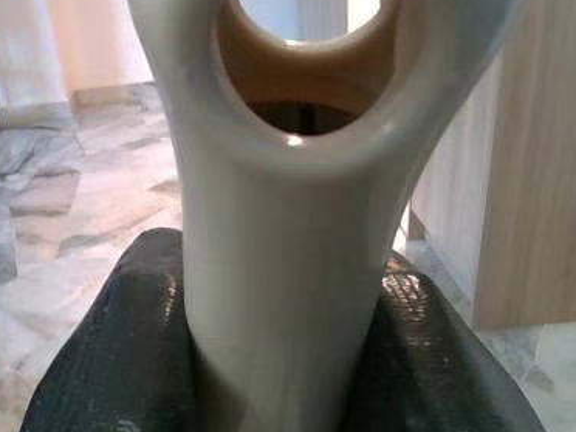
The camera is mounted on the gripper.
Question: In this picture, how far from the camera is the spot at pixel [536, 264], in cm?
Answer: 121.8 cm

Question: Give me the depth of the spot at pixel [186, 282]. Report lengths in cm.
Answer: 6.8 cm

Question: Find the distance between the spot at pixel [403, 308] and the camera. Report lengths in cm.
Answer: 7.9 cm

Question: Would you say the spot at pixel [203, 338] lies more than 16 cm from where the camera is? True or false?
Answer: false

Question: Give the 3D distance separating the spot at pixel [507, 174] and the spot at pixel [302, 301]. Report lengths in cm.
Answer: 113.2 cm

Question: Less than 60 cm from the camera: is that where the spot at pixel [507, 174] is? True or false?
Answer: false

